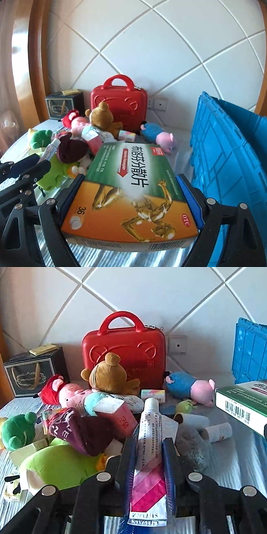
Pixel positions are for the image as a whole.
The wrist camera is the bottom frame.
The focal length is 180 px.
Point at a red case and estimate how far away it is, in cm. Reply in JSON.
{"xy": [124, 351], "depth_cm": 56.4}
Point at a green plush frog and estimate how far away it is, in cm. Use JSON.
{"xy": [17, 430], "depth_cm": 38.4}
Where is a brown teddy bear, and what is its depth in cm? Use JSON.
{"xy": [108, 374], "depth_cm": 49.4}
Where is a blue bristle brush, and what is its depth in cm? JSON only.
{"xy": [129, 533], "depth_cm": 25.5}
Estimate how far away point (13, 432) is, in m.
0.373
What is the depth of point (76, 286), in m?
0.575
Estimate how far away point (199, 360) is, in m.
0.770
